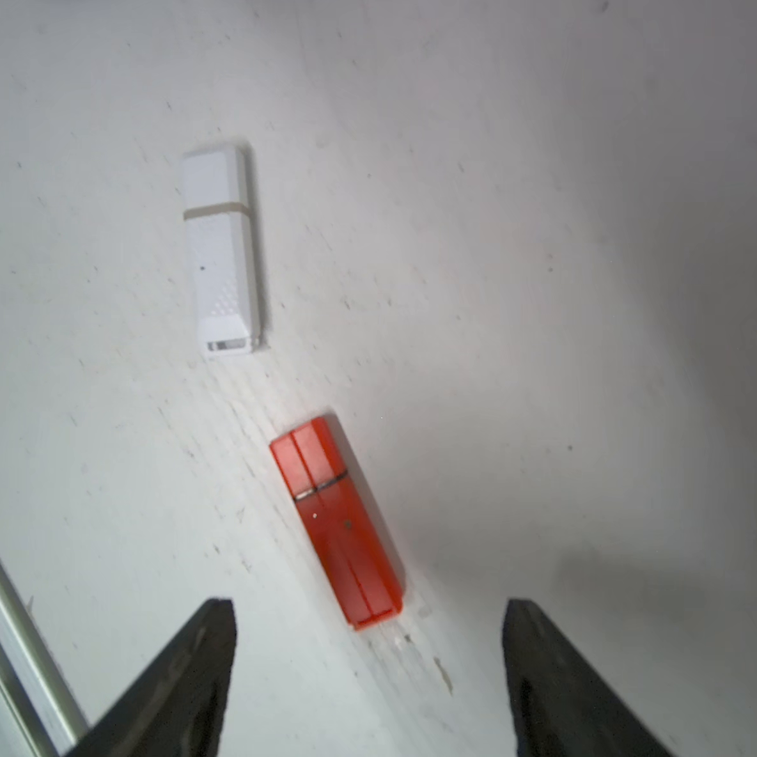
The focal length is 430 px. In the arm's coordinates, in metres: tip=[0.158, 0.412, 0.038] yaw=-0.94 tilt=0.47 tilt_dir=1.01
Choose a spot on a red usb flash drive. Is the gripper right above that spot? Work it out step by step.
Red usb flash drive: at (337, 521)
Going straight down, the gripper lands at: (373, 577)
Error right in the picture ≈ -0.009 m
Error up in the picture ≈ 0.014 m
Picture right, in the arm's axes = (cos(yaw), sin(yaw)) = (cos(-0.94), sin(-0.94)) = (0.590, -0.808)
Picture up, in the arm's axes = (-sin(yaw), cos(yaw)) = (0.808, 0.590)
Move = error right × picture right + error up × picture up = -0.009 × (0.590, -0.808) + 0.014 × (0.808, 0.590) = (0.006, 0.016) m
New position = tip + move = (0.158, 0.412) + (0.006, 0.016) = (0.164, 0.428) m
Distance to move = √(0.006² + 0.016²) = 0.017 m
Lined up (within 0.02 m)? 0.017 < 0.02, so yes
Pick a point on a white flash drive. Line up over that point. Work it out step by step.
White flash drive: at (223, 249)
Going straight down, the gripper lands at: (373, 577)
Error right in the picture ≈ -0.041 m
Error up in the picture ≈ 0.083 m
Picture right, in the arm's axes = (cos(yaw), sin(yaw)) = (cos(-0.94), sin(-0.94)) = (0.590, -0.808)
Picture up, in the arm's axes = (-sin(yaw), cos(yaw)) = (0.808, 0.590)
Move = error right × picture right + error up × picture up = -0.041 × (0.590, -0.808) + 0.083 × (0.808, 0.590) = (0.043, 0.082) m
New position = tip + move = (0.158, 0.412) + (0.043, 0.082) = (0.201, 0.494) m
Distance to move = √(0.043² + 0.082²) = 0.093 m
Lined up before the move (within 0.02 m)? 0.093 ≥ 0.02, so no
